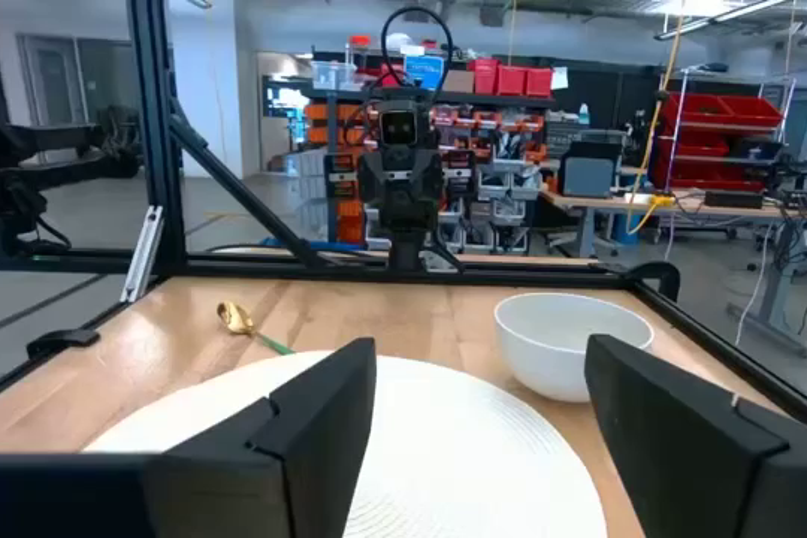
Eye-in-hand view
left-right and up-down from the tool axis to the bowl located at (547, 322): right: 11 cm and down: 18 cm
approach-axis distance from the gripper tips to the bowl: 37 cm
